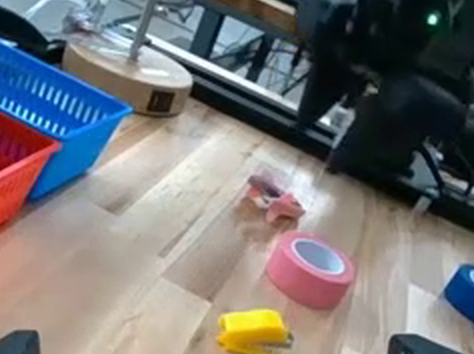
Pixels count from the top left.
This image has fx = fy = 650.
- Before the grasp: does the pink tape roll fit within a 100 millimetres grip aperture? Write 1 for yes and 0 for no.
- 1
